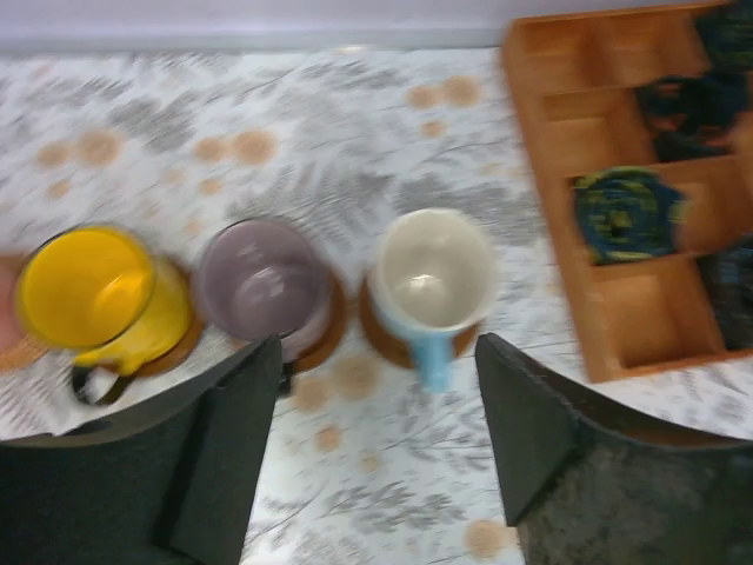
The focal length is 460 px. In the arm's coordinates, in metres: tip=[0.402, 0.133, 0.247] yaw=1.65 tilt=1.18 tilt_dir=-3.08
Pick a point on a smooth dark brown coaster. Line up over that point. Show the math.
Smooth dark brown coaster: pixel (388, 346)
Where the gripper would land: (371, 397)
Gap right in the image ≈ 0.014 m
Gap up in the image ≈ 0.041 m
Image right, in the arm's axes = (cos(yaw), sin(yaw)) = (cos(1.65), sin(1.65)) = (-0.079, 0.997)
Image up, in the arm's axes = (-sin(yaw), cos(yaw)) = (-0.997, -0.079)
Move = gap right × image right + gap up × image up = 0.014 × (-0.079, 0.997) + 0.041 × (-0.997, -0.079) = (-0.042, 0.011) m
Target = tip + move = (0.402, 0.133) + (-0.042, 0.011) = (0.360, 0.144) m
Length of the move = √((-0.042)² + 0.011²) = 0.043 m
Lined up already (within 0.02 m)? 0.043 ≥ 0.02, so no
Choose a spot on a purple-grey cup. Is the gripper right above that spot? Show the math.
Purple-grey cup: pixel (260, 283)
Where the gripper would land: (371, 397)
Gap right in the image ≈ -0.093 m
Gap up in the image ≈ 0.093 m
Image right, in the arm's axes = (cos(yaw), sin(yaw)) = (cos(1.65), sin(1.65)) = (-0.079, 0.997)
Image up, in the arm's axes = (-sin(yaw), cos(yaw)) = (-0.997, -0.079)
Move = gap right × image right + gap up × image up = -0.093 × (-0.079, 0.997) + 0.093 × (-0.997, -0.079) = (-0.085, -0.100) m
Target = tip + move = (0.402, 0.133) + (-0.085, -0.100) = (0.317, 0.033) m
Length of the move = √((-0.085)² + (-0.100)²) = 0.131 m
Lined up (within 0.02 m)? 0.131 ≥ 0.02, so no
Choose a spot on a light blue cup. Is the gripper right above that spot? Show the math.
Light blue cup: pixel (432, 273)
Where the gripper would land: (371, 397)
Gap right in the image ≈ 0.052 m
Gap up in the image ≈ 0.104 m
Image right, in the arm's axes = (cos(yaw), sin(yaw)) = (cos(1.65), sin(1.65)) = (-0.079, 0.997)
Image up, in the arm's axes = (-sin(yaw), cos(yaw)) = (-0.997, -0.079)
Move = gap right × image right + gap up × image up = 0.052 × (-0.079, 0.997) + 0.104 × (-0.997, -0.079) = (-0.108, 0.044) m
Target = tip + move = (0.402, 0.133) + (-0.108, 0.044) = (0.294, 0.177) m
Length of the move = √((-0.108)² + 0.044²) = 0.117 m
Lined up (within 0.02 m)? 0.117 ≥ 0.02, so no
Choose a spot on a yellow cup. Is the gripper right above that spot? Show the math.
Yellow cup: pixel (95, 297)
Where the gripper would land: (371, 397)
Gap right in the image ≈ -0.224 m
Gap up in the image ≈ 0.077 m
Image right, in the arm's axes = (cos(yaw), sin(yaw)) = (cos(1.65), sin(1.65)) = (-0.079, 0.997)
Image up, in the arm's axes = (-sin(yaw), cos(yaw)) = (-0.997, -0.079)
Move = gap right × image right + gap up × image up = -0.224 × (-0.079, 0.997) + 0.077 × (-0.997, -0.079) = (-0.059, -0.229) m
Target = tip + move = (0.402, 0.133) + (-0.059, -0.229) = (0.343, -0.096) m
Length of the move = √((-0.059)² + (-0.229)²) = 0.236 m
Lined up (within 0.02 m)? 0.236 ≥ 0.02, so no
